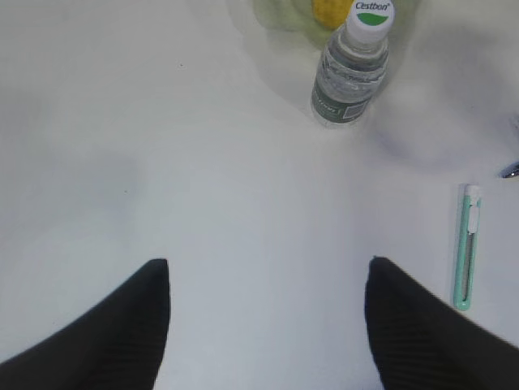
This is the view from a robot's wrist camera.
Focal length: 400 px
In which lateral direction, left or right, does the bottle @ (353, 64) sit relative to the gripper?
Answer: right
On the wrist camera, does the arm need to shift up or down to be pointed dead at the bottle @ (353, 64)?
Answer: up
From the tips of the fingers, how far forward along the approach axis is the bottle @ (353, 64)? No need to be exact.
Answer: 24 cm
